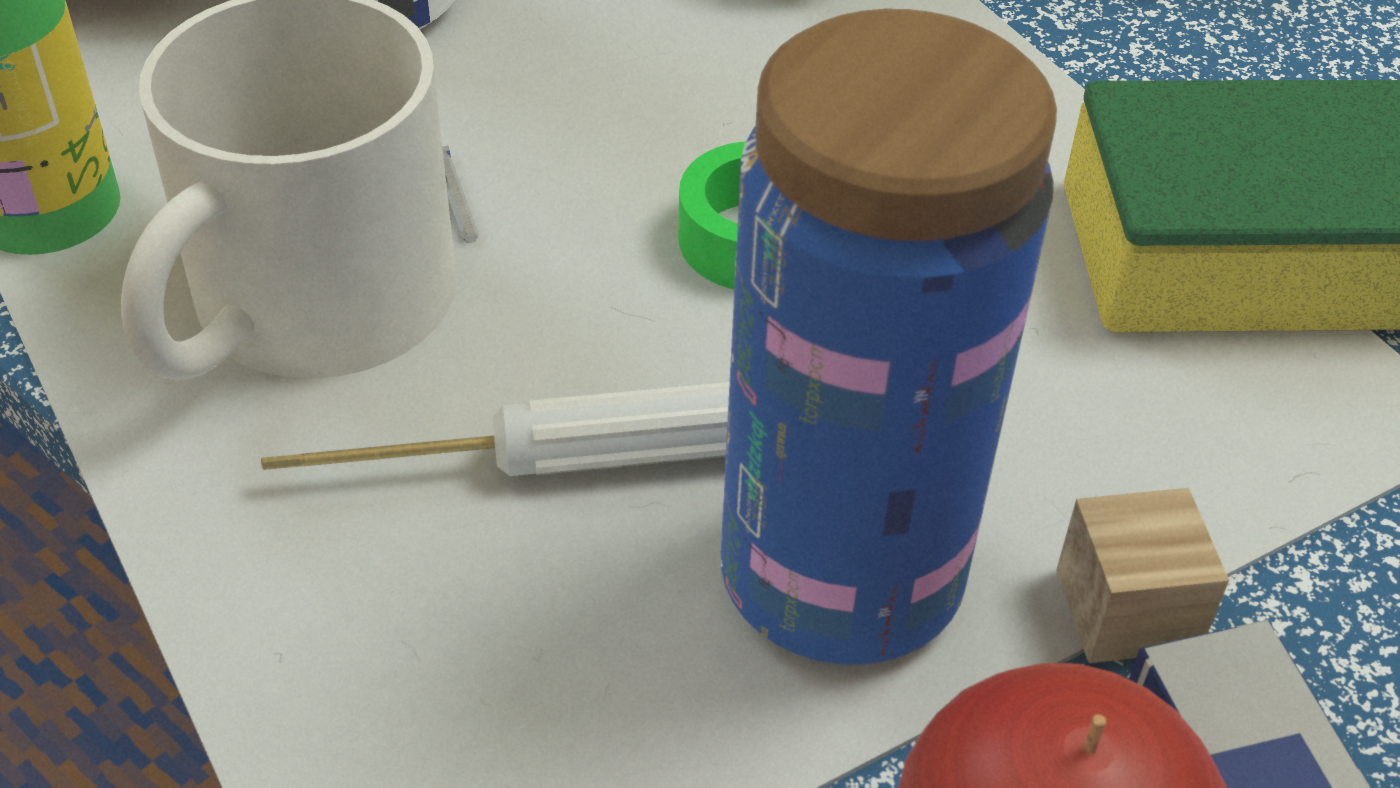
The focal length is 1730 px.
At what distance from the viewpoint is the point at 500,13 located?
23.81 inches

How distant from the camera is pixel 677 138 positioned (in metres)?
0.560

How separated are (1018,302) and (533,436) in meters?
0.150

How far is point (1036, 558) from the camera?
1.462 feet

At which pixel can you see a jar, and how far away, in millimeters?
(877, 323), 332 millimeters

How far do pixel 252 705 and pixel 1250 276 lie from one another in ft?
0.955

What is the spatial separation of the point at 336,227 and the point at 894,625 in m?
0.174

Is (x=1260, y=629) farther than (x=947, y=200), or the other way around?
(x=1260, y=629)

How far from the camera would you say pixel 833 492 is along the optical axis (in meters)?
0.370

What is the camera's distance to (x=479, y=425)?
0.472 metres

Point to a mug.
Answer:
[296,224]

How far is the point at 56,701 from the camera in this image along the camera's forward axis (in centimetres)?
124.0

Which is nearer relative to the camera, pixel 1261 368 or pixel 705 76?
pixel 1261 368

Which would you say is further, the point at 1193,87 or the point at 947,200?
the point at 1193,87

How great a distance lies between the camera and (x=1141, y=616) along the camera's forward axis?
41.2cm

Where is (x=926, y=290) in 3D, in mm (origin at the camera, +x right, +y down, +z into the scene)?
(42, -19, 325)

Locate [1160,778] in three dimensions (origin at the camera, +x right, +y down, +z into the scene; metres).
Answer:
(0.089, 0.074, 0.334)

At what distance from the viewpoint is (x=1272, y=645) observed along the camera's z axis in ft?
1.319

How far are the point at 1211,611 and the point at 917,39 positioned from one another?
0.536 ft
